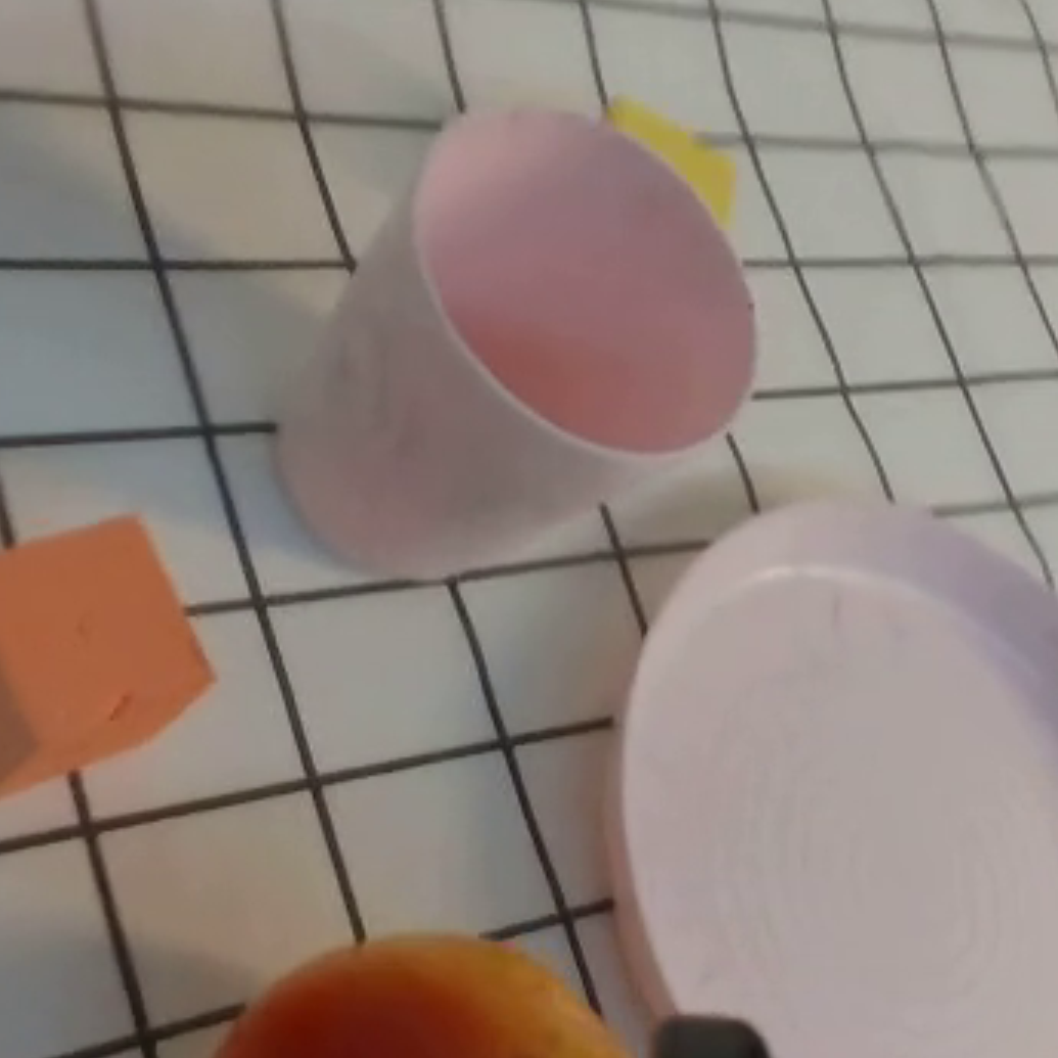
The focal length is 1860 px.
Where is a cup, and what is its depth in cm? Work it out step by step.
Pixel: (544, 332)
Endpoints: (395, 575), (661, 159)
Apparent size = √((661 − 395)² + (575 − 159)²) = 494 px
True size ≈ 10.2 cm
Distance from the camera = focal length × true size / apparent size = 1860 × 10.2 / 494 = 38.4 cm
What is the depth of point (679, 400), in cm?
37.9
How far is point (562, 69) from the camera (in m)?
0.50
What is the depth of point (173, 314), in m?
0.40
